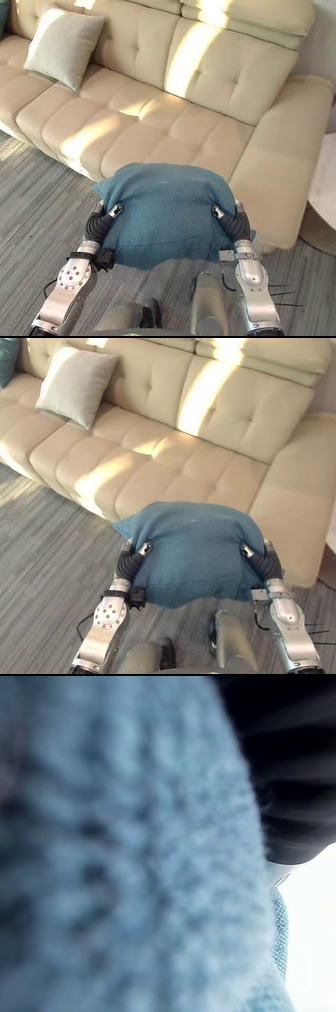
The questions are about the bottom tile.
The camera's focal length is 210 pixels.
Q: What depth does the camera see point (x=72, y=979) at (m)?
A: 0.038 m
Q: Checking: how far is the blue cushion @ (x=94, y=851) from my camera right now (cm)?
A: 8.1 cm
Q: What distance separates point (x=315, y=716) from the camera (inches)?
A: 1.7 in
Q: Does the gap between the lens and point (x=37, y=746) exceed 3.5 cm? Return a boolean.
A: true
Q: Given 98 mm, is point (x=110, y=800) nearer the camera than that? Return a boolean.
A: true
